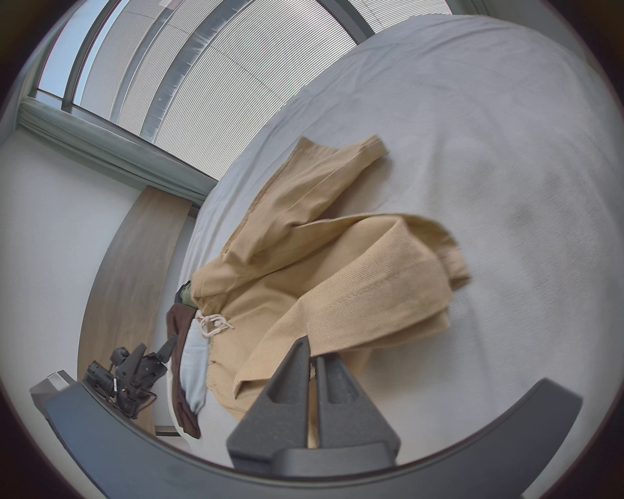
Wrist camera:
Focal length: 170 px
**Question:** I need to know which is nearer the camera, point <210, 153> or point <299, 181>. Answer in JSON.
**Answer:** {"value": "point <299, 181>"}

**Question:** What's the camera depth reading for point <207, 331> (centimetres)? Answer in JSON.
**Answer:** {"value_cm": 28.1}

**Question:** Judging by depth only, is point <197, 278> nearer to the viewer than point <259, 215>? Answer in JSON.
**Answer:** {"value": false}

